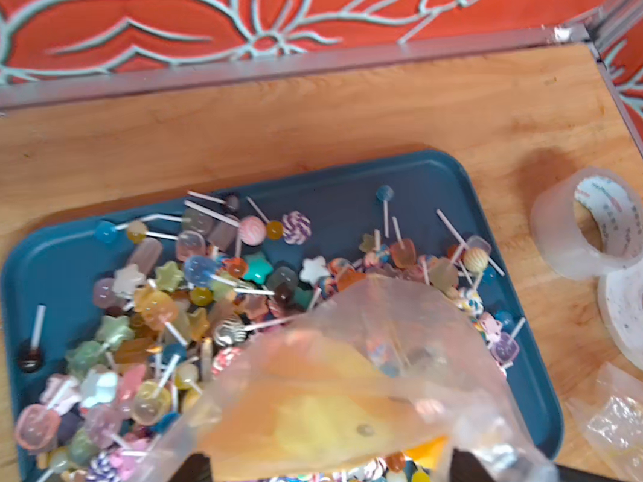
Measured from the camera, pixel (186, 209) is 324 mm away.
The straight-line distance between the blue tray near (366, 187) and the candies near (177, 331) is 195 mm.
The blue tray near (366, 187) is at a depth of 368 mm.
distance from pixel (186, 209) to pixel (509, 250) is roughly 296 mm
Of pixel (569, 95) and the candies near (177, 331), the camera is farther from pixel (569, 95).
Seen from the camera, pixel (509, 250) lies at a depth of 388 mm.
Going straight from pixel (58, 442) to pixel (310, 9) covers 375 mm.
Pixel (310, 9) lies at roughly 375 mm from the camera.
